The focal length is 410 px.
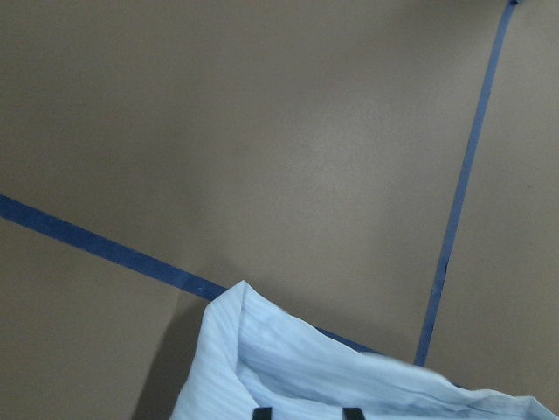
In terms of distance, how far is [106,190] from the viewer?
218 millimetres

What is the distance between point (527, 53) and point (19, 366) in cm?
45.1

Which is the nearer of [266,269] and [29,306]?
[29,306]

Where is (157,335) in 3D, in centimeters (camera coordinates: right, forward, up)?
(-6.6, 21.9, -6.6)

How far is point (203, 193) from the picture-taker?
0.238 metres

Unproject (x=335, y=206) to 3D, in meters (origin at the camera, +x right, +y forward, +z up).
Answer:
(0.037, 0.273, 0.004)

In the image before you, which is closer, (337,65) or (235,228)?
(235,228)

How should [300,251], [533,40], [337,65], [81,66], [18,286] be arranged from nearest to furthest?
[18,286] → [81,66] → [300,251] → [337,65] → [533,40]

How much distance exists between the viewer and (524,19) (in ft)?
1.234

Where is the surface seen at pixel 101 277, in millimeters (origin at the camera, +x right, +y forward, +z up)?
(-93, 212, -34)

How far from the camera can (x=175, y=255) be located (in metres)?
0.228

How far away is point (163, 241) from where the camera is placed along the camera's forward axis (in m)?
0.227

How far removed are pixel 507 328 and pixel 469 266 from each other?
0.201 feet

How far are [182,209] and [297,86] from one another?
114 millimetres

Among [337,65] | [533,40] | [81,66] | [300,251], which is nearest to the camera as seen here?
[81,66]

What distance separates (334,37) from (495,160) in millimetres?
171

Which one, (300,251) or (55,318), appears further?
(300,251)

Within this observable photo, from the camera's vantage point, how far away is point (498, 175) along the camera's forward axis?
1.109 feet

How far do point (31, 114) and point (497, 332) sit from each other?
1.142 ft

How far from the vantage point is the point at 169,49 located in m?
0.241

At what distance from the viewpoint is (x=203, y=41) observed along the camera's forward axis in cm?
24.9

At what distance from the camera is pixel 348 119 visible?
285 millimetres

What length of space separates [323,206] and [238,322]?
9.6 cm
